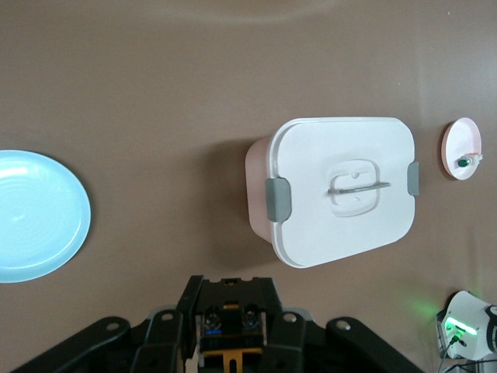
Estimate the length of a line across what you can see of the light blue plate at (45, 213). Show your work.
Real size ≈ 17.2 cm
Edge pixels: (45, 156), (45, 273)
Size in the image = 273 - 156 = 117 px
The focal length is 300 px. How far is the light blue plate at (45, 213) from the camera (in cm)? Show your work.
Distance from the camera = focal length · real size / size in the image = 300 · 17.2 / 117 = 44.1 cm
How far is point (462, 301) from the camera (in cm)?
91.7
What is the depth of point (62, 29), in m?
0.438
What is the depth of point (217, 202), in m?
0.567
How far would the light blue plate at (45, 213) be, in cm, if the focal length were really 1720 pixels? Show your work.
Distance from the camera = focal length · real size / size in the image = 1720 · 17.2 / 117 = 252.9 cm
